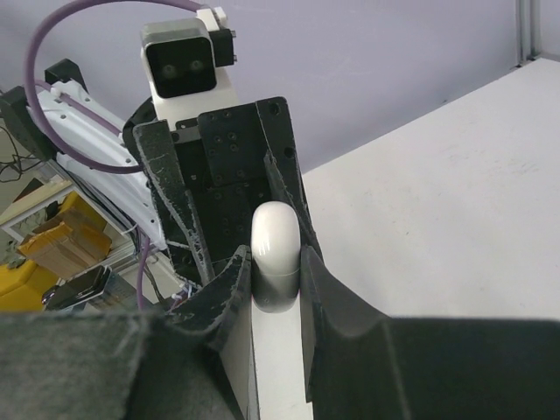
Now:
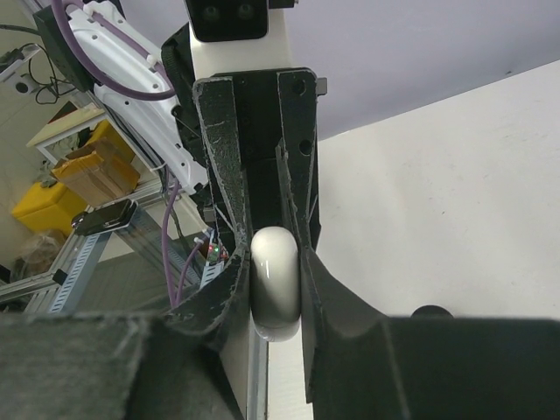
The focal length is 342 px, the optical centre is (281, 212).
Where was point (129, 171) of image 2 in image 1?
[101, 238]
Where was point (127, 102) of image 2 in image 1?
[91, 169]
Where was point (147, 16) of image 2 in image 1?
[106, 88]
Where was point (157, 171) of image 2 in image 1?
[128, 233]
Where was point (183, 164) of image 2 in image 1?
[152, 221]
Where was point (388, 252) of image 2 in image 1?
[363, 278]
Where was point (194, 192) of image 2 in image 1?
[166, 246]
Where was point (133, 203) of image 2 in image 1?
[106, 269]
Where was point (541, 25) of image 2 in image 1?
[461, 60]
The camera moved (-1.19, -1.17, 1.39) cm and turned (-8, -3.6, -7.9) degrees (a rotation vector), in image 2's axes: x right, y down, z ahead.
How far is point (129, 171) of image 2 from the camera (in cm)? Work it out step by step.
Same point in image 1: (101, 238)
Lens distortion: small
Corrected for the turn = (101, 238) rotated by (8, 3.6, 7.9) degrees = (128, 167)
Shift in y = 167 − 171 = -4 px, too small to triangulate
Depth by eye ≈ 93.1 cm
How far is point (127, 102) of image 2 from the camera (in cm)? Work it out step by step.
Same point in image 1: (91, 169)
Lens distortion: small
Corrected for the turn = (91, 169) rotated by (8, 3.6, 7.9) degrees = (123, 97)
Shift in y = 97 − 102 = -5 px, too small to triangulate
Depth by eye ≈ 45.4 cm
